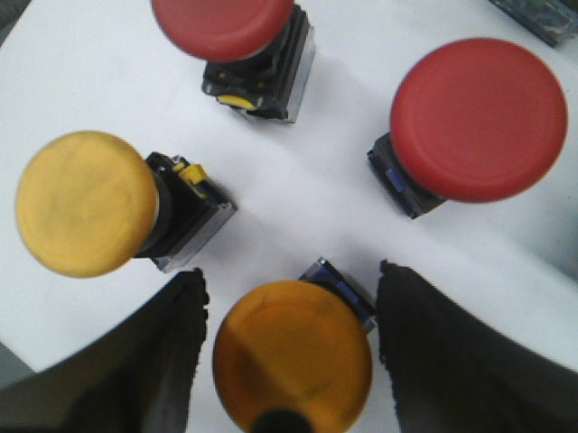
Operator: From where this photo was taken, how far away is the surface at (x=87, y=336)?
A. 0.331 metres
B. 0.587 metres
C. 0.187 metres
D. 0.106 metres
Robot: C
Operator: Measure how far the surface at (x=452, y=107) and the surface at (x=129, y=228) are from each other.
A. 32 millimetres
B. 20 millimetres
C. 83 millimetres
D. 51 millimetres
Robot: C
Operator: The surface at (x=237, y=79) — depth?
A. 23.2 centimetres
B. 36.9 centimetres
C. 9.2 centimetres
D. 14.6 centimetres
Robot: D
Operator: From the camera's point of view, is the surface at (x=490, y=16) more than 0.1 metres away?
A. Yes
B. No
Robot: A
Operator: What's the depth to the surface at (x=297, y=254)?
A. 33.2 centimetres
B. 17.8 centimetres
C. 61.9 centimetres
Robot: B
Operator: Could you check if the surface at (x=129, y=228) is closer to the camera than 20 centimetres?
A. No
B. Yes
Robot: B
